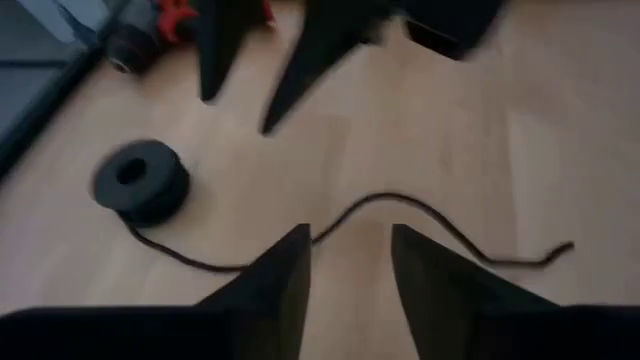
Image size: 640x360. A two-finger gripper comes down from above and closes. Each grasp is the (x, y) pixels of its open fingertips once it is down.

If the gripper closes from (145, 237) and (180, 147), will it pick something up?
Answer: Yes

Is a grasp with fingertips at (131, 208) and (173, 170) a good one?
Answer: No

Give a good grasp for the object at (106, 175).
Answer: [[112, 228], [190, 152]]

